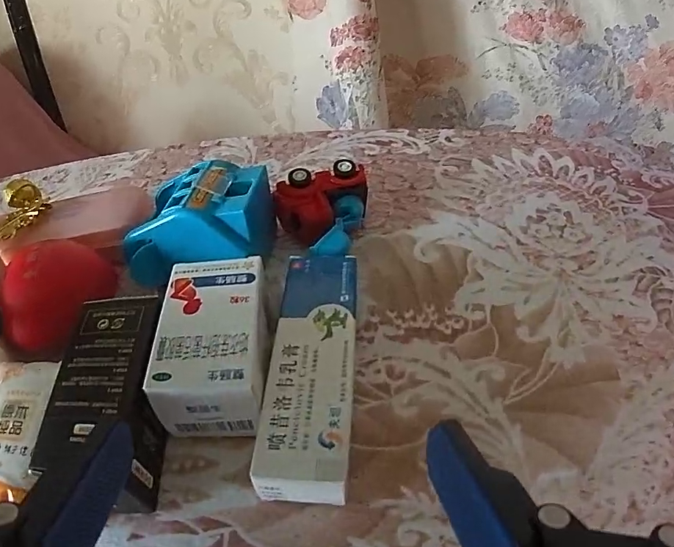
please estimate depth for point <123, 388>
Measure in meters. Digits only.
0.145

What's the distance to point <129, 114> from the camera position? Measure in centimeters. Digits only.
67.1

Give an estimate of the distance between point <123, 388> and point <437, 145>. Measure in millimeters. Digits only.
288

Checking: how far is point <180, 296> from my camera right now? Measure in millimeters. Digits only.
178

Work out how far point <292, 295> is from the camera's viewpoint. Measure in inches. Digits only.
7.7

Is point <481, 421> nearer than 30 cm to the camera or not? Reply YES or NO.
YES

